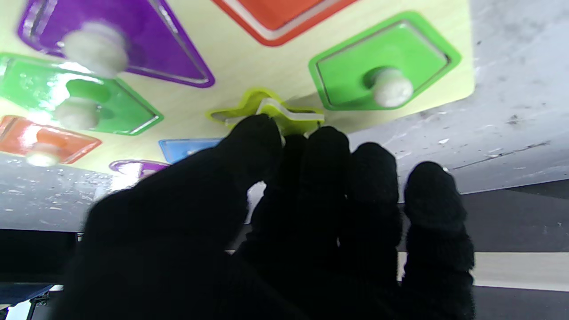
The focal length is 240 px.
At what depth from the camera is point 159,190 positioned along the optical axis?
0.201 ft

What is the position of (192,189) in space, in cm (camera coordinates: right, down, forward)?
(-2.4, 0.8, 6.3)

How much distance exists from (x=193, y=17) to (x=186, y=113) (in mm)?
53

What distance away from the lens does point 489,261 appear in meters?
0.286

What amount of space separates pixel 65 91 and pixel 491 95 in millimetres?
187

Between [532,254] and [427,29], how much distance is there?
33.4cm

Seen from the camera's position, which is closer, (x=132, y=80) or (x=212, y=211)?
(x=212, y=211)

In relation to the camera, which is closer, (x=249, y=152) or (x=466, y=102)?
(x=249, y=152)

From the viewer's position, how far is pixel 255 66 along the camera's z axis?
85 millimetres

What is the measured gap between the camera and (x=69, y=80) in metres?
0.088

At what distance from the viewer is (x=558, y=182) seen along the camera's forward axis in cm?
26.3

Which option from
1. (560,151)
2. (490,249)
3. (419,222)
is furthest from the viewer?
(490,249)

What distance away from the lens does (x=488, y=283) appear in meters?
0.283

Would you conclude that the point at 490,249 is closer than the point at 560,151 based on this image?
No

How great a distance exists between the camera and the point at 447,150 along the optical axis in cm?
18.3

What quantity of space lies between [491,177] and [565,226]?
0.097 metres

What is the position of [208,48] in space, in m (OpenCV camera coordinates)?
(-0.025, -0.035, 0.077)

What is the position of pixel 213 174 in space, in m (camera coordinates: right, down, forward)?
(-0.020, 0.005, 0.067)

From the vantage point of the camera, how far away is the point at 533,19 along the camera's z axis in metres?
0.075

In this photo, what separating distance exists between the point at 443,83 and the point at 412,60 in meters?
0.023

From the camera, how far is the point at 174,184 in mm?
63

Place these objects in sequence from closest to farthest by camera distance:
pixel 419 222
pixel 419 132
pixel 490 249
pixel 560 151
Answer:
pixel 419 222 → pixel 419 132 → pixel 560 151 → pixel 490 249

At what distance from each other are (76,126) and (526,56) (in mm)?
181
